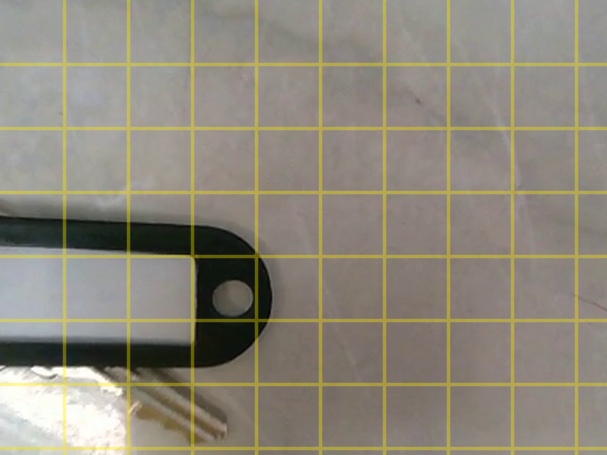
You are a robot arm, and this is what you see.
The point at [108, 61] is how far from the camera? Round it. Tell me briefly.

It's about 9 cm away.

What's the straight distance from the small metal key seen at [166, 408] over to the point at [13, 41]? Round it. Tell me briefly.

Just about 6 cm.

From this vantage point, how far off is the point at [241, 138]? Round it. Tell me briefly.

The depth is 9 cm.

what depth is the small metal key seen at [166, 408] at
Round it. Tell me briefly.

The depth is 10 cm.

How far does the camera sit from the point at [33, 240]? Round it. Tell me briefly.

I'd estimate 9 cm.

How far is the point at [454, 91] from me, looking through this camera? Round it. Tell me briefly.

Depth: 9 cm.

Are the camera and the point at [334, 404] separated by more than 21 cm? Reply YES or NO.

NO

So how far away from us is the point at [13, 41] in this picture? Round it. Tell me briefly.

9 cm or so.

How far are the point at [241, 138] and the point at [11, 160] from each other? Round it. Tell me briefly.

Somewhere around 3 cm.

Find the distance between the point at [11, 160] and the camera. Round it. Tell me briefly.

9 cm or so.

